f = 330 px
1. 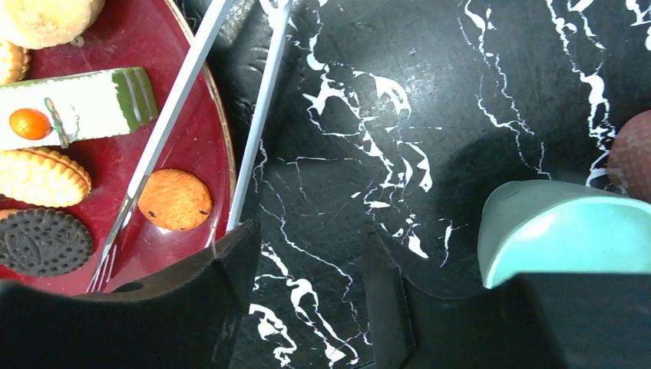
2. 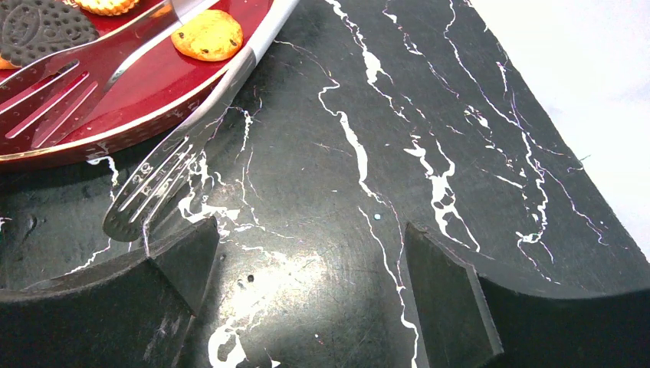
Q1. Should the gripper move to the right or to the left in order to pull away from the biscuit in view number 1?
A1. Right

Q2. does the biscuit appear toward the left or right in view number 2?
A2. Left

